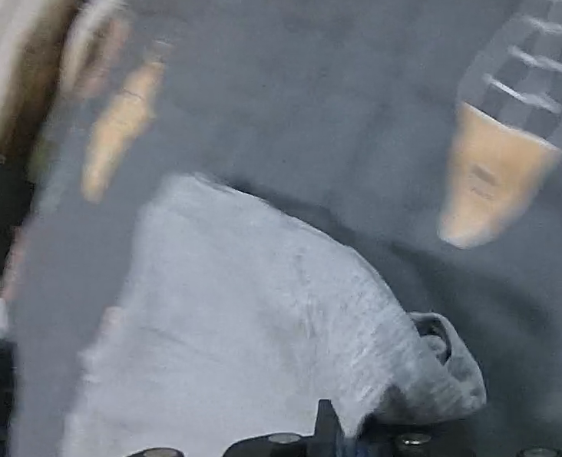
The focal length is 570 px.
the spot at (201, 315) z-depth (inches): 10.2
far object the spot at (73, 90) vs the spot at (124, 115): spot at (73, 90)
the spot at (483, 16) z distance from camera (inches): 7.6
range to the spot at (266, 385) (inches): 8.0
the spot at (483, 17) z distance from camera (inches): 7.6
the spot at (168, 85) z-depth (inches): 22.8
